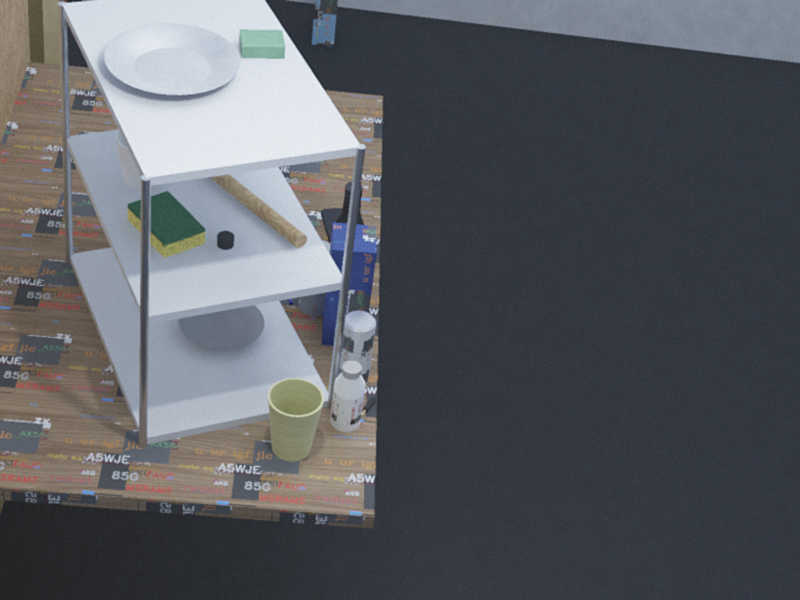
(1) I'd like the distance from the camera to the spot at pixel (100, 302).
a. 269 cm
b. 182 cm
c. 397 cm
d. 123 cm
Solution: a
(2) In this picture, how far from the camera is the bottle near (348, 398)?
a. 524 cm
b. 249 cm
c. 1103 cm
Solution: b
(3) From where the camera sits, does the box near (262, 44) lie nearer than the spot at pixel (791, 276)?
a. Yes
b. No
Solution: a
(4) Which one is closer to the lens, the spot at pixel (194, 250) or the spot at pixel (77, 561), in this image?
a. the spot at pixel (77, 561)
b. the spot at pixel (194, 250)
Solution: b
(5) What is the distance between the bottle near (348, 398) and the box near (262, 44), measured point to point?
a. 304 cm
b. 57 cm
c. 99 cm
d. 174 cm
Solution: b
(6) So how far away from us is the spot at pixel (194, 183) in this picture?
a. 256 cm
b. 166 cm
Solution: a
(7) What is the depth value of the spot at pixel (71, 239)?
a. 275 cm
b. 580 cm
Solution: a
